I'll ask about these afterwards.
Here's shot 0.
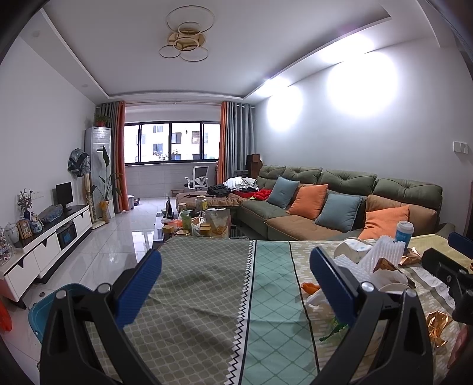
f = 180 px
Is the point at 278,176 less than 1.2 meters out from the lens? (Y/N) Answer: N
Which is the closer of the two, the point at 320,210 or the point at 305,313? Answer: point at 305,313
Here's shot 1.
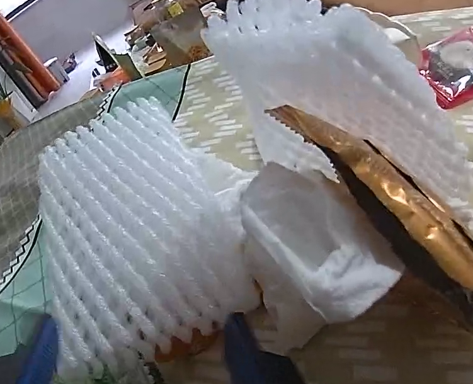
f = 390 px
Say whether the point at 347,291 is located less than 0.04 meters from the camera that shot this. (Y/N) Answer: N
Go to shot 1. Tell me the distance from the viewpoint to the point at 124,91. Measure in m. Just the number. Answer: 0.36
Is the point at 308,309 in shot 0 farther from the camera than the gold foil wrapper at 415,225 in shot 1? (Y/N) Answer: Y
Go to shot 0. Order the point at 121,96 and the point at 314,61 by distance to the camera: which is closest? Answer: point at 314,61
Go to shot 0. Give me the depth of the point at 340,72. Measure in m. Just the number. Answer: 1.67
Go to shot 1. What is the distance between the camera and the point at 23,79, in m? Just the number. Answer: 3.14
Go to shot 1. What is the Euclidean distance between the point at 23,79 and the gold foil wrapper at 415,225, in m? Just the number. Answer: 3.80
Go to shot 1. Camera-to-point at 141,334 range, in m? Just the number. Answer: 0.11
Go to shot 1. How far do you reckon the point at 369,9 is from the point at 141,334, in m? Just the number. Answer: 1.32
